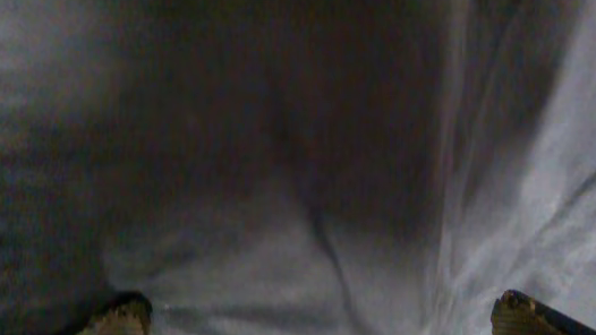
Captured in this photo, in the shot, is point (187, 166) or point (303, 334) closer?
point (187, 166)

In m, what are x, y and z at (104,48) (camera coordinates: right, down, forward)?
(-0.039, -0.024, 0.077)

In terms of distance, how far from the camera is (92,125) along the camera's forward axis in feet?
0.27

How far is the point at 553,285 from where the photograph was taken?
0.19 metres

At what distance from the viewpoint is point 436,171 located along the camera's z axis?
0.12m

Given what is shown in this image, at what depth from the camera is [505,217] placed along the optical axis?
0.487 ft

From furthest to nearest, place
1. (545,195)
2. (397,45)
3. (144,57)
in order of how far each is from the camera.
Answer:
(545,195), (397,45), (144,57)

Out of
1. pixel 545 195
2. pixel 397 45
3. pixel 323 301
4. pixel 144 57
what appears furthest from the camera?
pixel 545 195

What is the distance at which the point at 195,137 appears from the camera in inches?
3.54

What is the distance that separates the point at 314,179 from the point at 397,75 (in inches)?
1.50

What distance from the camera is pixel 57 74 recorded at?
0.249ft

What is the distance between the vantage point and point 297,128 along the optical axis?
0.10m

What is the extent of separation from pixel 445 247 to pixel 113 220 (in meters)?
0.12

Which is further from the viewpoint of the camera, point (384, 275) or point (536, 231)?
point (536, 231)

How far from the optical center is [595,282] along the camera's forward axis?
20.6 centimetres

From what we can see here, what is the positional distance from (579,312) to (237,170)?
24.1 cm

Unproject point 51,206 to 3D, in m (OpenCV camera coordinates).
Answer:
(-0.054, 0.009, 0.084)

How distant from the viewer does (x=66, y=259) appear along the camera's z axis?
0.292 feet

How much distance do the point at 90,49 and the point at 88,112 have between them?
1.3 centimetres

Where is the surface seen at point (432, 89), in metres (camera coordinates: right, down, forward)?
(0.041, -0.024, 0.111)

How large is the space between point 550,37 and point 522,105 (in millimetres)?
24

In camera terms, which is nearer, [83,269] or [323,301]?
[83,269]

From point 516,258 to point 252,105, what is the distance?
0.14 metres
